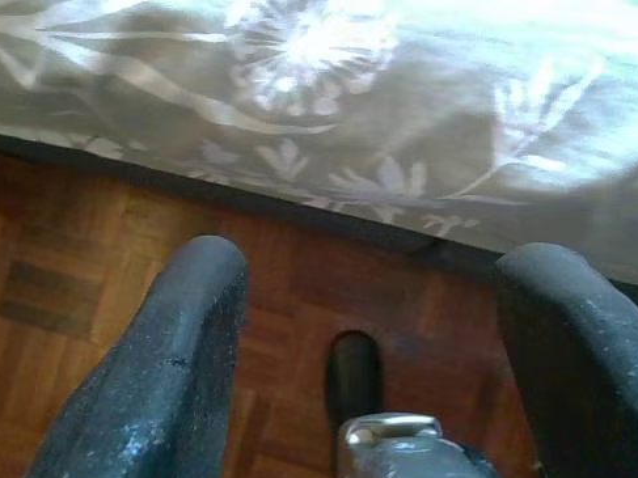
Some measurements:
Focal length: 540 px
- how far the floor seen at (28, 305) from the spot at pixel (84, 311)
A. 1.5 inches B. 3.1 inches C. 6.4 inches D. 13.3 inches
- B. 3.1 inches
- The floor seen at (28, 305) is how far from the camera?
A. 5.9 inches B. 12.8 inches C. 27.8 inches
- C. 27.8 inches
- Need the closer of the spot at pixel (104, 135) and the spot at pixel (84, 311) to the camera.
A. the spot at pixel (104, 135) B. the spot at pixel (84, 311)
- A. the spot at pixel (104, 135)
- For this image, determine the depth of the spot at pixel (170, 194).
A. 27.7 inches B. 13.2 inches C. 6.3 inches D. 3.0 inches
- A. 27.7 inches
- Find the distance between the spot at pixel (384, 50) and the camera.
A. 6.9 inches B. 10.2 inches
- B. 10.2 inches
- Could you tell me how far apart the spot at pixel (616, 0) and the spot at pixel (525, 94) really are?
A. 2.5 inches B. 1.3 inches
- A. 2.5 inches
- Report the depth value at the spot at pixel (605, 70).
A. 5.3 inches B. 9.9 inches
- B. 9.9 inches
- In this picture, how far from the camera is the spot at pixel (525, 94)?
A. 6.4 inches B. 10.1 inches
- B. 10.1 inches
